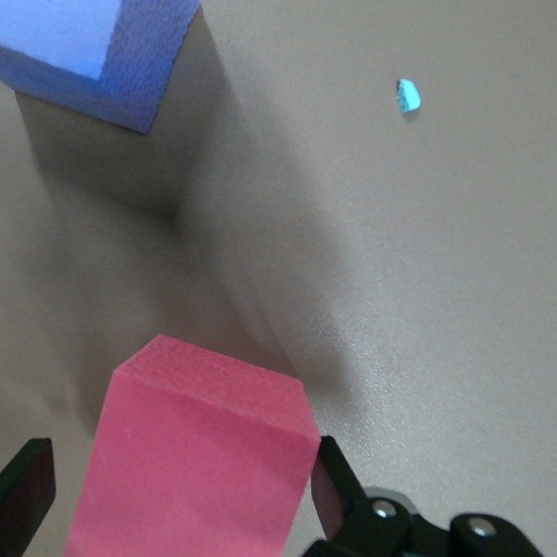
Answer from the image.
In the gripper's frame, the blue foam cube at pixel (98, 58) sits relative to its pointing line, up or down, at 125 mm up.
Compared with the jaws, the blue foam cube at pixel (98, 58) is off to the left.
